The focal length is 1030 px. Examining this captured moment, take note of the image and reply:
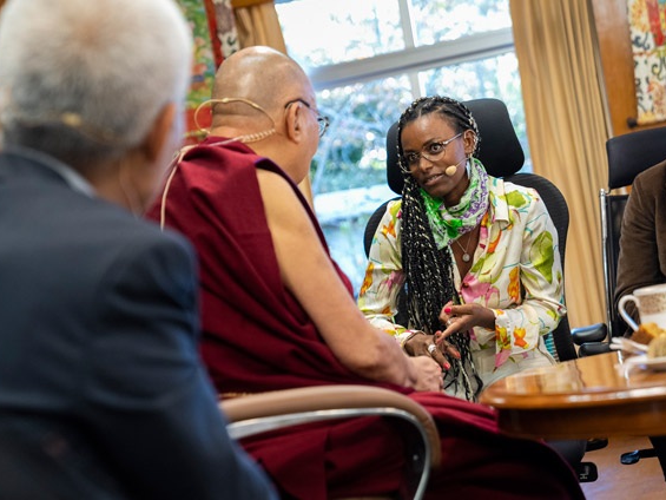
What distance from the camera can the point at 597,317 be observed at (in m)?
5.36

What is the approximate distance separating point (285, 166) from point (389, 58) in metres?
3.90

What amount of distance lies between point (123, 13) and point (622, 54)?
438 centimetres

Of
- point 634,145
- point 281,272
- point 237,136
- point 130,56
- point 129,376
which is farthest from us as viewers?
point 634,145

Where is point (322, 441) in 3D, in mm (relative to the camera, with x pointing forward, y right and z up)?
(1740, -18, -323)

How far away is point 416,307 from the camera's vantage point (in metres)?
2.90

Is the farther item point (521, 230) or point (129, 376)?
point (521, 230)

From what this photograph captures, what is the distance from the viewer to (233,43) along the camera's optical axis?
19.1 ft

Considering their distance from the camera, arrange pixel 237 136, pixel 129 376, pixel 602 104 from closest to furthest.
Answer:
pixel 129 376, pixel 237 136, pixel 602 104

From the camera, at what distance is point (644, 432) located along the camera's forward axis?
146 centimetres

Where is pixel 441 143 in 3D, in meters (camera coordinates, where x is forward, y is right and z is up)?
(2.93, 0.31, 0.30)

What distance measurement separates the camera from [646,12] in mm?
4903

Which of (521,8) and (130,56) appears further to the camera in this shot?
(521,8)

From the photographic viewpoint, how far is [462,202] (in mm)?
2858

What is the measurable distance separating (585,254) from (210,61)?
7.63 ft

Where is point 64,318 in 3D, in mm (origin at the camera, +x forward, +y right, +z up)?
(849, -219, -56)

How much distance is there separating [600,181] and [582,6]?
35.5 inches

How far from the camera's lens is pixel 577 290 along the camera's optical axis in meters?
5.35

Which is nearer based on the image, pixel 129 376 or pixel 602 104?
pixel 129 376

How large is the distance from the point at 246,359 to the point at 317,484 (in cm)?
26

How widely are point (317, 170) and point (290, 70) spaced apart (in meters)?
3.93

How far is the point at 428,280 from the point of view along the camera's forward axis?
287 centimetres

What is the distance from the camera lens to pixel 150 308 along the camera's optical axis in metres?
0.88
